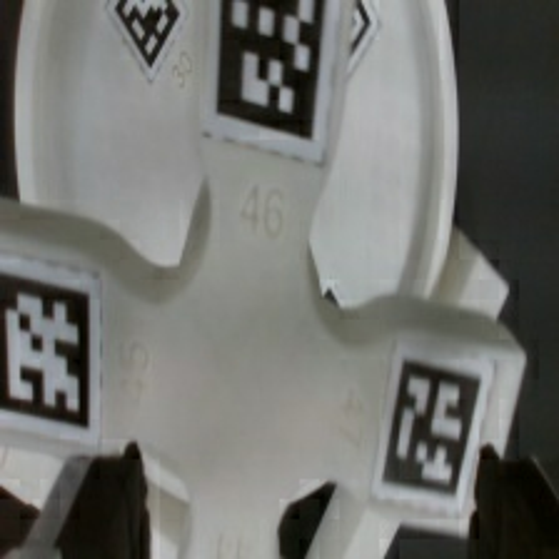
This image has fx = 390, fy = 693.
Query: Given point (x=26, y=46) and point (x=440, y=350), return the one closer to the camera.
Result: Point (x=440, y=350).
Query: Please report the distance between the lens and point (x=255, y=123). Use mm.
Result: 80 mm.
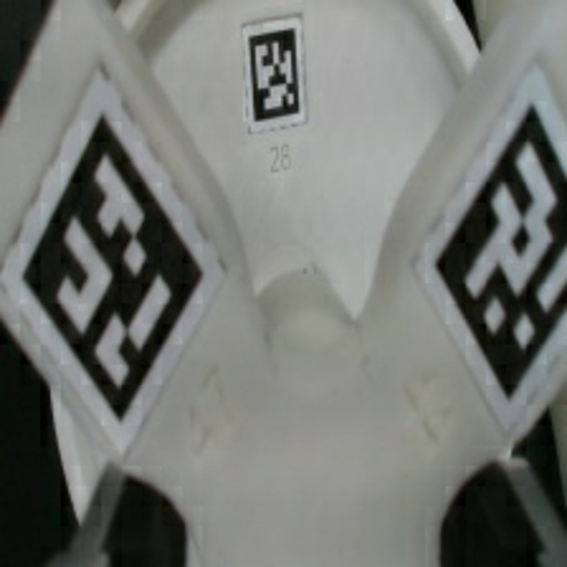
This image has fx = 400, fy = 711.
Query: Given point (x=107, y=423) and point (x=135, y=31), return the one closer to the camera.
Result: Point (x=107, y=423).
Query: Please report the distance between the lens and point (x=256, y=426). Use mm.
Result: 68 mm.
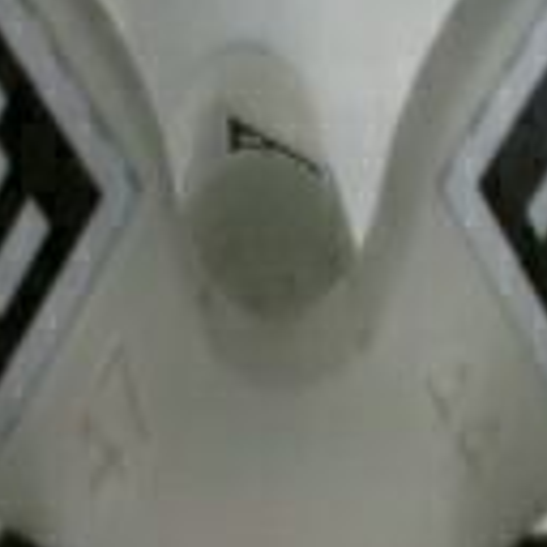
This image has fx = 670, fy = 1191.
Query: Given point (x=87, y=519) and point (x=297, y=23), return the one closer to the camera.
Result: Point (x=87, y=519).
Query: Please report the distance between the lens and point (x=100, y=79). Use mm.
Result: 60 mm.
